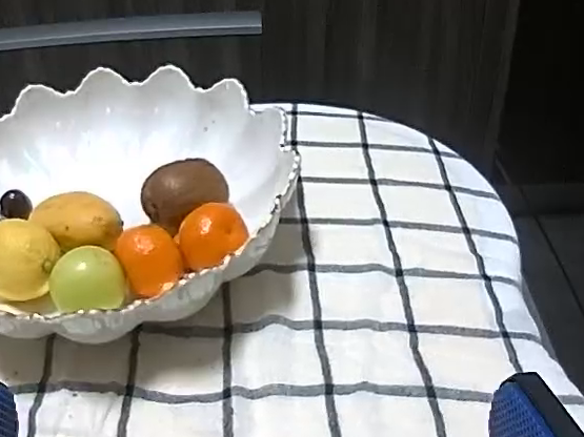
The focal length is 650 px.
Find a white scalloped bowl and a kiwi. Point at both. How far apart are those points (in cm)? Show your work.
White scalloped bowl: pixel (98, 137), depth ~ 55.0 cm
Kiwi: pixel (186, 184), depth ~ 44.6 cm
Offset in the image plane ~ 9.9 cm
Depth offset = 55.0 - 44.6 = 10.4 cm
Distance = sqrt(offset in the image plane**2 + depth offset**2) = sqrt(9.9**2 + 10.4**2) = 14.4 cm
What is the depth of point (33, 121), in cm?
53.4
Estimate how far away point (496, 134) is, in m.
1.075
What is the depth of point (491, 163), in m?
1.107
